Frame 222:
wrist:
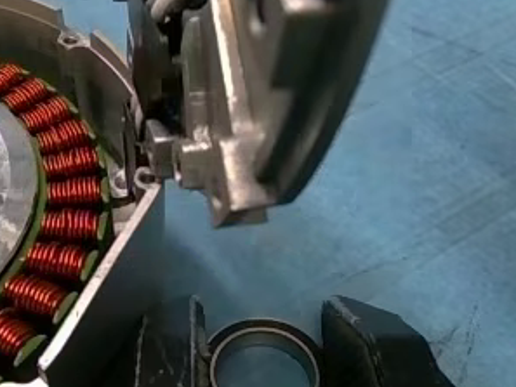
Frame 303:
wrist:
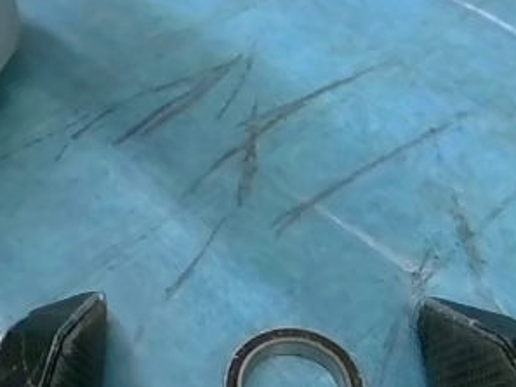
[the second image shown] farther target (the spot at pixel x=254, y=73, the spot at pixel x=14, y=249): The spot at pixel x=254, y=73.
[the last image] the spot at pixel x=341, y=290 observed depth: 11 cm.
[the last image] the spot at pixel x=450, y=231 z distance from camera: 12 cm.
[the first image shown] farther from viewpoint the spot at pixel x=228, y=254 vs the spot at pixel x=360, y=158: The spot at pixel x=360, y=158.
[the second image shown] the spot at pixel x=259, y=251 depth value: 12 cm.
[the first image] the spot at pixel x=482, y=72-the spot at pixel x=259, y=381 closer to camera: The spot at pixel x=259, y=381.
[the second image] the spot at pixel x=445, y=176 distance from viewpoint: 13 cm.
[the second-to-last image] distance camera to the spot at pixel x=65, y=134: 10 cm.
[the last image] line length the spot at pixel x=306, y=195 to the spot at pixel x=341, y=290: 2 cm.
